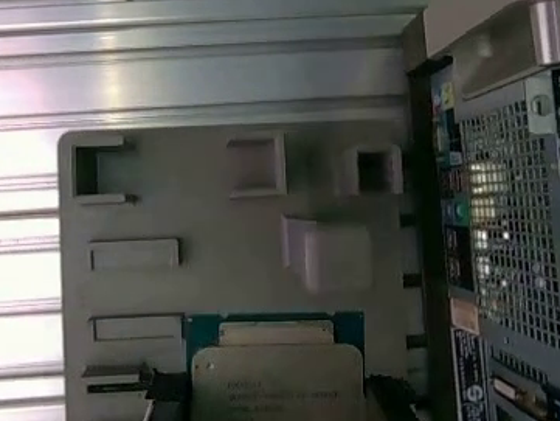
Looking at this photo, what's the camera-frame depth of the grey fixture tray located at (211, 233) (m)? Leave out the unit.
0.392

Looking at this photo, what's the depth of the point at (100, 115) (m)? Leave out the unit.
0.391

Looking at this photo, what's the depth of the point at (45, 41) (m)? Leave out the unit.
0.386

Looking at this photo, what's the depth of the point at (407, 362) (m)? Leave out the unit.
0.412

